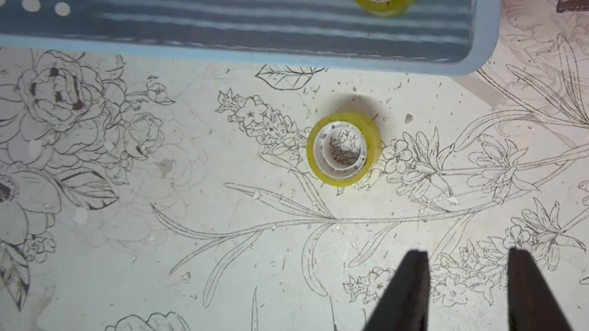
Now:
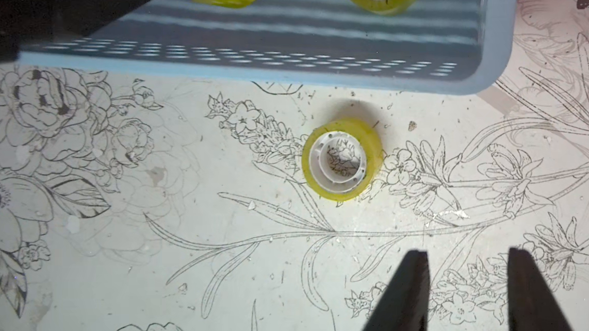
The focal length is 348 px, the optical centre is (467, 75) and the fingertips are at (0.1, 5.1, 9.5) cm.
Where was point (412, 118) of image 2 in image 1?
[409, 111]
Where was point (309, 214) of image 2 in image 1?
[311, 202]
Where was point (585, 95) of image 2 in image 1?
[564, 89]
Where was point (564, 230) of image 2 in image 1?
[548, 214]
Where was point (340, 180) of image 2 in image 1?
[341, 168]
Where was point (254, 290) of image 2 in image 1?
[256, 277]
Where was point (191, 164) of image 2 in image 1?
[199, 156]
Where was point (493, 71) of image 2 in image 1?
[483, 56]
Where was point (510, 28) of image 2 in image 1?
[496, 25]
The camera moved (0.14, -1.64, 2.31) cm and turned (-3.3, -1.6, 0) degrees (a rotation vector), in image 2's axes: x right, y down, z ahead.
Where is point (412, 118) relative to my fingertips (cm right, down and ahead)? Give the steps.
In image 1: (409, 111)
Lens distortion: small
With the camera's turn undone = (409, 111) rotated by (3.3, 1.6, 0) degrees = (419, 91)
Disparity in y = 91 − 118 = -27 px
Pixels from centre = 91 − 75 = 16 px
Depth = (focal length × move down − pixels from centre × move ahead) / disparity = (348 × (-1.64) − 16 × 2.31) / (-27) = (-570.72 − 36.96) / (-27) = -607.68 / (-27) = 22.5 cm
Right of the camera ≈ -3.5 cm
Down from the camera ≈ 2.6 cm
Offset = (right, down, depth) − fingertips = (-3.5, 2.6, 22.5) − (0.1, 5.1, 9.5) = (-3.6, -2.5, 13.0) cm
Between the fingers? no
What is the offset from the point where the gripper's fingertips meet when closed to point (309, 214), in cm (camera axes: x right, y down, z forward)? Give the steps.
In image 1: (311, 202)
Lens distortion: small
With the camera's turn undone = (311, 202) rotated by (3.3, 1.6, 0) degrees = (325, 178)
Disparity in y = 178 − 214 = -36 px
Pixels from centre = 178 − 75 = 103 px
Depth = (focal length × move down − pixels from centre × move ahead) / disparity = (348 × (-1.64) − 103 × 2.31) / (-36) = (-570.72 − 237.93) / (-36) = -808.65 / (-36) = 22.5 cm
Right of the camera ≈ -10.2 cm
Down from the camera ≈ 8.4 cm
Offset = (right, down, depth) − fingertips = (-10.2, 8.4, 22.5) − (0.1, 5.1, 9.5) = (-10.3, 3.3, 13.0) cm
Between the fingers? no
